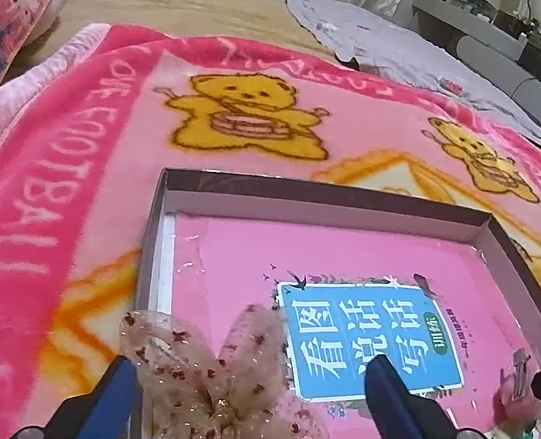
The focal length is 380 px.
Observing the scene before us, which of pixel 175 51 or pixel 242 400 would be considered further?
pixel 175 51

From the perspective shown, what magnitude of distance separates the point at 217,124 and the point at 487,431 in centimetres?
36.5

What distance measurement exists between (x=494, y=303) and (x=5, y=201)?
0.411m

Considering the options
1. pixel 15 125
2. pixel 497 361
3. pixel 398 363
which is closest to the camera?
pixel 398 363

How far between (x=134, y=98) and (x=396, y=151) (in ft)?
1.038

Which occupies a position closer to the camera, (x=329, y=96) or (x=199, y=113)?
(x=199, y=113)

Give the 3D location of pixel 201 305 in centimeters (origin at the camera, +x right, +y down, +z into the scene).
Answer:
(-4.1, 5.1, 22.0)

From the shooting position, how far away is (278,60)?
566 mm

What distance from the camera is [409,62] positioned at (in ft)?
2.852

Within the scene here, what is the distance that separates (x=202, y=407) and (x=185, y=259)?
115 millimetres

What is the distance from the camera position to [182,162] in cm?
32.5

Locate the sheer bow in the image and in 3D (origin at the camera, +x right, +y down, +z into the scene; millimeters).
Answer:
(227, 417), at (-18, 85, 148)

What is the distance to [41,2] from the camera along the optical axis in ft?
1.035

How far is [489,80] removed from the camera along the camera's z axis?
6.133 ft

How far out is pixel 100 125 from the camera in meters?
0.343

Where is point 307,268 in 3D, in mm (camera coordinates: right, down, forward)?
(26, 34, 265)

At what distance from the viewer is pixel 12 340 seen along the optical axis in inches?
6.68

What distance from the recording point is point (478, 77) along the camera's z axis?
1154 millimetres
